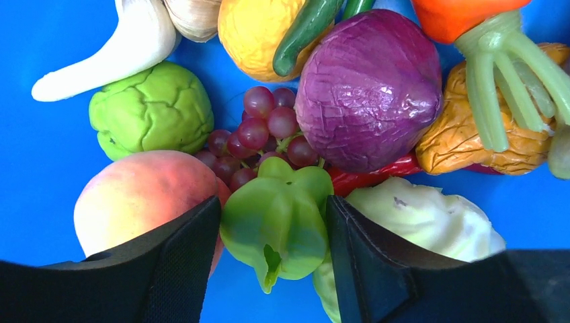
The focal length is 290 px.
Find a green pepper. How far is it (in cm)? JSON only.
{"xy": [271, 227], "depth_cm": 12.3}
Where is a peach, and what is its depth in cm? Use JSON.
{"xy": [157, 182], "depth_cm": 13.1}
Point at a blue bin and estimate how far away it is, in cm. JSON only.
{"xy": [56, 30], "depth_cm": 14.5}
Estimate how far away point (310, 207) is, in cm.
12.5
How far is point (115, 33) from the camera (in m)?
0.153
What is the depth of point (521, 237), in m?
0.152
